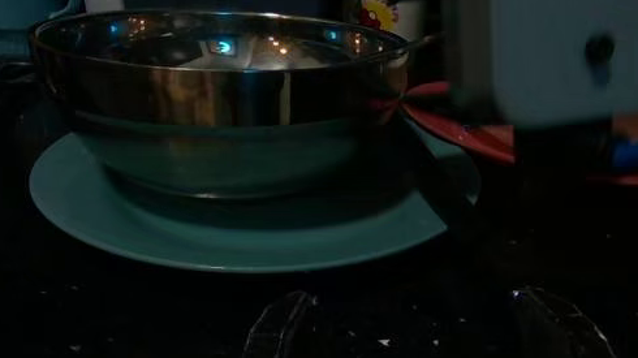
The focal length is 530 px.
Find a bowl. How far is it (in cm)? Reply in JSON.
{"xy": [193, 104], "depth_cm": 19.5}
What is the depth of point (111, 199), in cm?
24.0
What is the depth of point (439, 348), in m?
0.181
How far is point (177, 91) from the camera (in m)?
0.193
